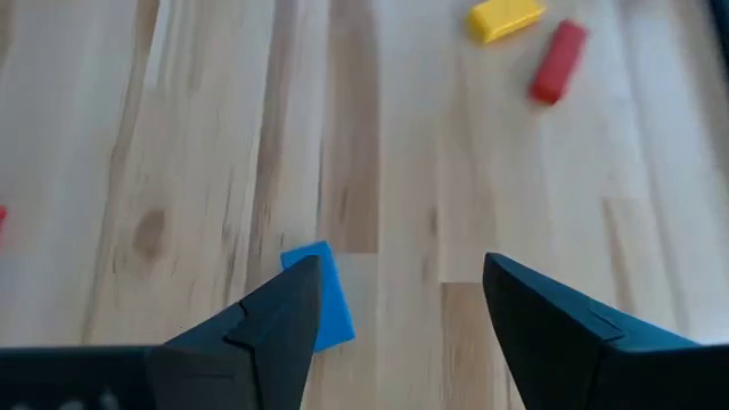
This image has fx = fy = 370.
Prompt: With x growing to the right, is centre_x minus the red block at (560, 60)'s x less than zero?
Response: Yes.

Prompt: Sweeping your eyes across the image from left to right, which do you reach first, the blue block at (335, 334) or the red block at (560, 60)?
Response: The blue block.

